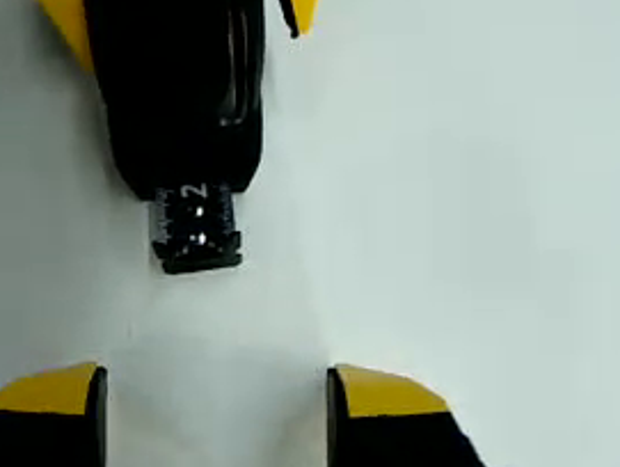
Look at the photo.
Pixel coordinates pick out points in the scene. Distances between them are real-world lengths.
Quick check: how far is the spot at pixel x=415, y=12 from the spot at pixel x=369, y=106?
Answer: roughly 5.7 centimetres
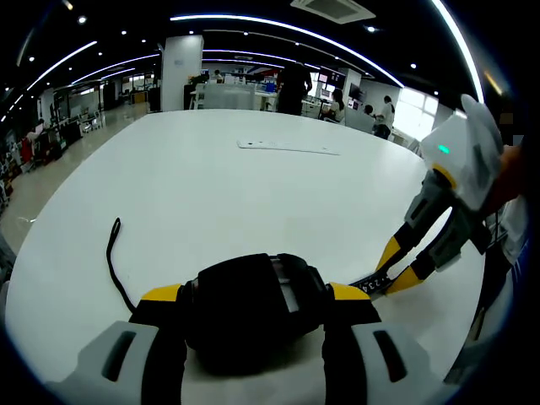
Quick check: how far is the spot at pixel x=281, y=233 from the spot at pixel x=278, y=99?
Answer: roughly 285.2 centimetres
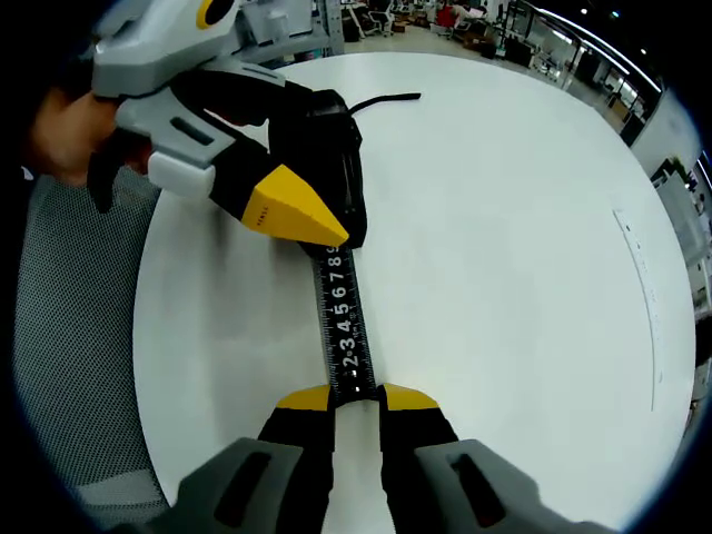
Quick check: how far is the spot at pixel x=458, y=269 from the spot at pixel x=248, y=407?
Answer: roughly 16.4 centimetres
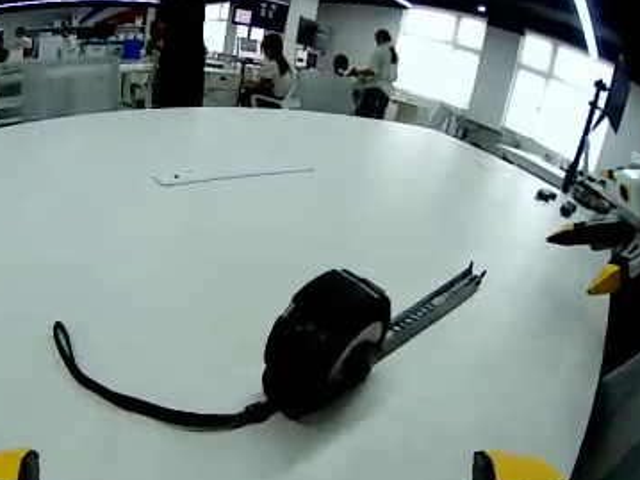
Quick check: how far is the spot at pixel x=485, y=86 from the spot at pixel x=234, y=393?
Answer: roughly 642.6 centimetres
